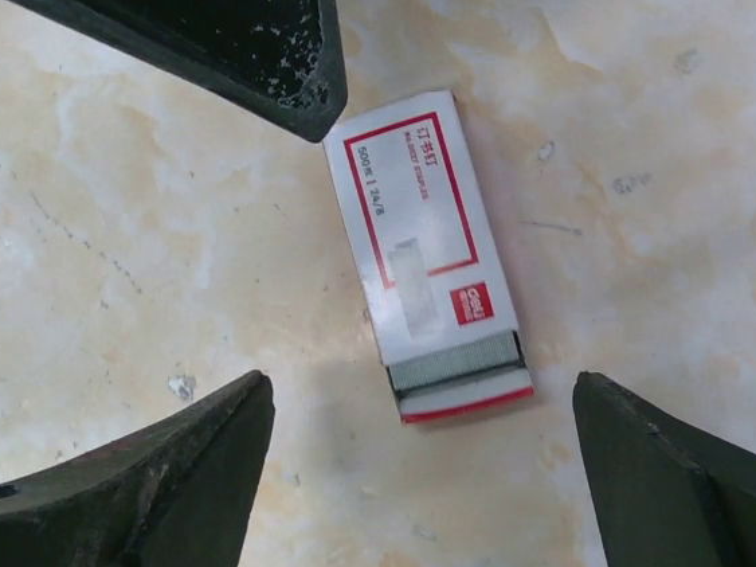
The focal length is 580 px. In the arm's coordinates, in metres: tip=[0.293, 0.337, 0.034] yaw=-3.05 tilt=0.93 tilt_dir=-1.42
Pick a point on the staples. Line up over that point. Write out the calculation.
Staples: at (457, 362)
Where the gripper would land: (430, 381)
Gap right in the image ≈ 0.007 m
Gap up in the image ≈ 0.004 m
Image right, in the arm's axes = (cos(yaw), sin(yaw)) = (cos(-3.05), sin(-3.05)) = (-0.996, -0.091)
Image up, in the arm's axes = (-sin(yaw), cos(yaw)) = (0.091, -0.996)
Move = gap right × image right + gap up × image up = 0.007 × (-0.996, -0.091) + 0.004 × (0.091, -0.996) = (-0.007, -0.005) m
Target = tip + move = (0.293, 0.337) + (-0.007, -0.005) = (0.286, 0.332) m
Distance to move = √((-0.007)² + (-0.005)²) = 0.009 m
Lined up already (within 0.02 m)? 0.009 < 0.02, so yes
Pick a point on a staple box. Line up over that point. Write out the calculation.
Staple box: at (423, 234)
Where the gripper would land: (430, 381)
Gap right in the image ≈ -0.001 m
Gap up in the image ≈ 0.039 m
Image right, in the arm's axes = (cos(yaw), sin(yaw)) = (cos(-3.05), sin(-3.05)) = (-0.996, -0.091)
Image up, in the arm's axes = (-sin(yaw), cos(yaw)) = (0.091, -0.996)
Move = gap right × image right + gap up × image up = -0.001 × (-0.996, -0.091) + 0.039 × (0.091, -0.996) = (0.005, -0.039) m
Target = tip + move = (0.293, 0.337) + (0.005, -0.039) = (0.298, 0.298) m
Distance to move = √(0.005² + (-0.039)²) = 0.039 m
Lined up already (within 0.02 m)? 0.039 ≥ 0.02, so no
